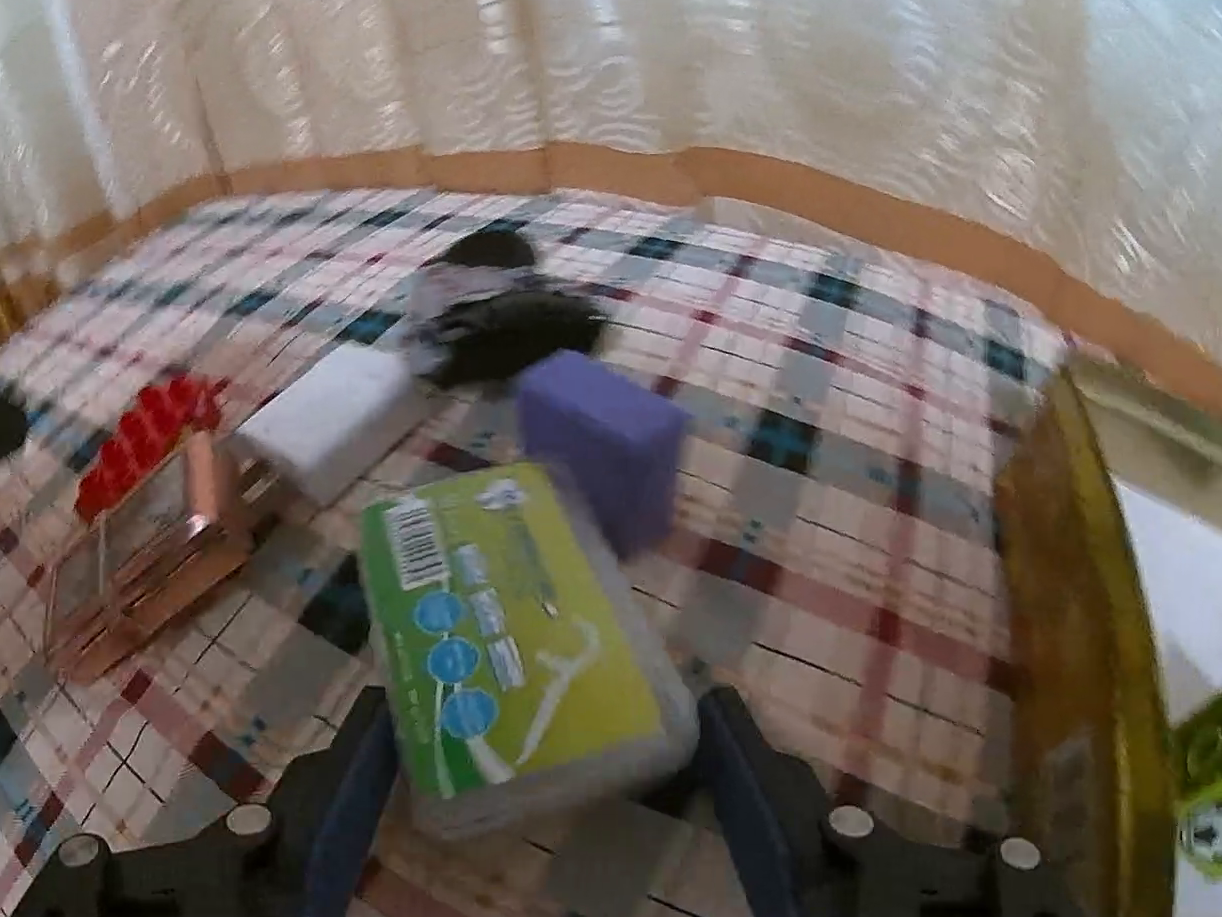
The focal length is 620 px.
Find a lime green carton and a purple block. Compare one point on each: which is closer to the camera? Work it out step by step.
Lime green carton: pixel (535, 692), depth ≈ 10.3 cm
Purple block: pixel (585, 417), depth ≈ 13.2 cm
Depths: 10.3 < 13.2
Closer to the camera: lime green carton
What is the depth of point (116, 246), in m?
0.510
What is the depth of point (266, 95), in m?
0.328
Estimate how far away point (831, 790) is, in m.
0.111
